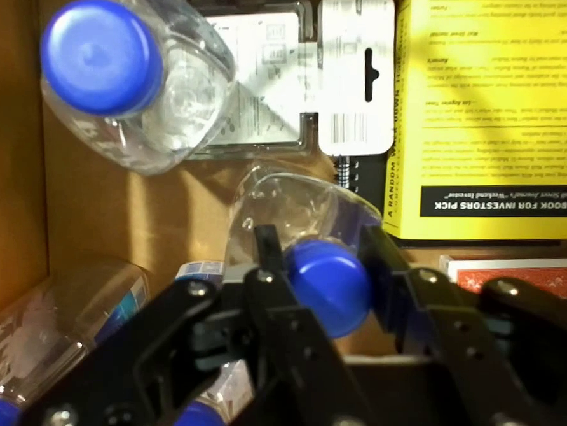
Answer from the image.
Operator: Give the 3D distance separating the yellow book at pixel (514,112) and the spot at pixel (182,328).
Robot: ~0.260 m
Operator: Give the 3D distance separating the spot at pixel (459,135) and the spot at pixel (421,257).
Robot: ~0.090 m
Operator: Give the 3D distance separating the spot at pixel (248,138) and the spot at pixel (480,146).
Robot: ~0.141 m
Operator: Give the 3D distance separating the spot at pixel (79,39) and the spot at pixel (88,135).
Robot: ~0.054 m
